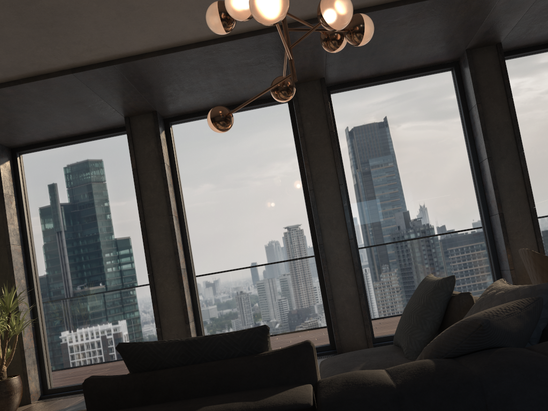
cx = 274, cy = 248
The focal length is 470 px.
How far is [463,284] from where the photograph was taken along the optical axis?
5243 mm

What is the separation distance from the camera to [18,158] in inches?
225

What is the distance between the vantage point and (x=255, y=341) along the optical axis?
154 cm

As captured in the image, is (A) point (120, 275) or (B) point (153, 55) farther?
(A) point (120, 275)

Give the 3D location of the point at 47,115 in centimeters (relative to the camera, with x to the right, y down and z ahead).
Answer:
(-239, -140, 498)

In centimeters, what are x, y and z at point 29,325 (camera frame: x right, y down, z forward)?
(-283, 88, 547)

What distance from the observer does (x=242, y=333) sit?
1.56 meters

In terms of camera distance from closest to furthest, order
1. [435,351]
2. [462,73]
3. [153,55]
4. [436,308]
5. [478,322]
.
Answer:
[478,322], [435,351], [436,308], [153,55], [462,73]

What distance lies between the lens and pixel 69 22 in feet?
11.6

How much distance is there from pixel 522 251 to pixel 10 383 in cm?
476

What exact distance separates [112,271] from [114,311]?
1.53ft

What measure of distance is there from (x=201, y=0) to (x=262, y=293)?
3.06m

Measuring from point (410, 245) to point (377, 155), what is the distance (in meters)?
1.09

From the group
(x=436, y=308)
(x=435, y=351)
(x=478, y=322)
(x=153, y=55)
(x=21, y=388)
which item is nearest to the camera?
(x=478, y=322)

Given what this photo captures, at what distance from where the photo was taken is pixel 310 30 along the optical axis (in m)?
2.67

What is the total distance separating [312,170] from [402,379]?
13.4ft

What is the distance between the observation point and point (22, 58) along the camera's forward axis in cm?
390

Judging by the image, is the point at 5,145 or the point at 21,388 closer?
the point at 21,388

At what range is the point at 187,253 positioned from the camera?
5471mm

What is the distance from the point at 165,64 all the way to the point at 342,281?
277 centimetres

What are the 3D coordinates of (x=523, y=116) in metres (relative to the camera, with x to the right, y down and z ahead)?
(2.79, -1.48, 5.29)

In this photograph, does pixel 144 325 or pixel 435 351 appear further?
pixel 144 325

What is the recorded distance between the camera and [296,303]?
5381 millimetres
